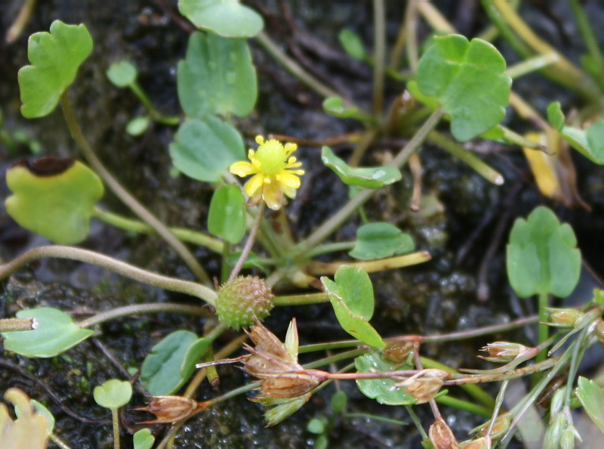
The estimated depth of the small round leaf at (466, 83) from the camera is 0.11 metres.
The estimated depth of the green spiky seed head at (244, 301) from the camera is 0.10 metres.
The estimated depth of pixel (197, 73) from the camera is 0.12 metres.
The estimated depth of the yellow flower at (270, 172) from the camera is 0.10 metres.
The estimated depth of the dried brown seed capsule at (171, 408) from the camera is 0.10 metres.
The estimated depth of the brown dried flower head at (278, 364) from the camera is 0.09 metres.
